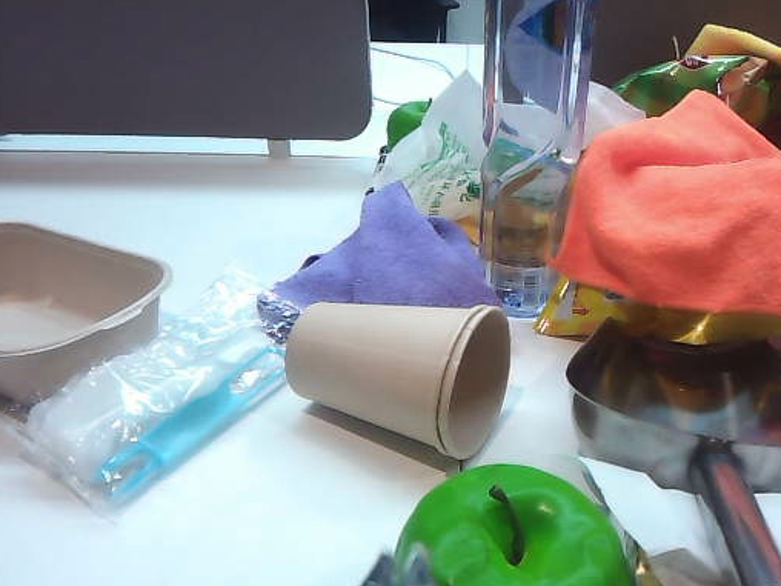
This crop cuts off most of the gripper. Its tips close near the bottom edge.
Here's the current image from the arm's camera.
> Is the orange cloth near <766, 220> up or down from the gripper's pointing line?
Down.
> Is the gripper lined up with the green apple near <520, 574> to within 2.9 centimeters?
no
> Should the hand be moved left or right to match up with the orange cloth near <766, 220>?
Right.
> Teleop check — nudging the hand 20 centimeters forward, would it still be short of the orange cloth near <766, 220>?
yes
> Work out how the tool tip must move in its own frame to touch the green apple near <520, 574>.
2.3 centimeters right / 6.7 centimeters down / 6.3 centimeters forward.
